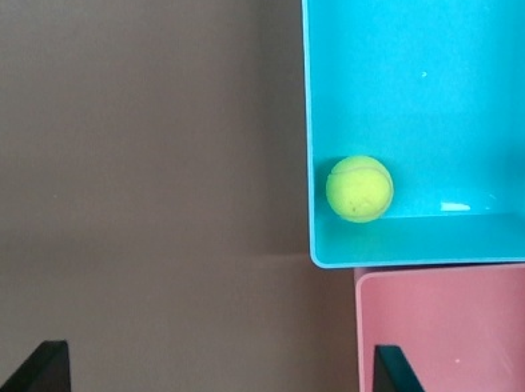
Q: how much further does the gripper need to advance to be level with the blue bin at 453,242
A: To be level with the blue bin at 453,242, the gripper must still advance 32.6 cm.
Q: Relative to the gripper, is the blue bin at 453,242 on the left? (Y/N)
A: N
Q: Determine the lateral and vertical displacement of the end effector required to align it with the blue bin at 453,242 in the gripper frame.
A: The in-plane displacement from the gripper axis to the blue bin at 453,242 amounts to 20.0 cm to the right and 4.9 cm down.
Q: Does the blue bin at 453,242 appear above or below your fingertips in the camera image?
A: The blue bin at 453,242 appears above the fingertips in the camera image.
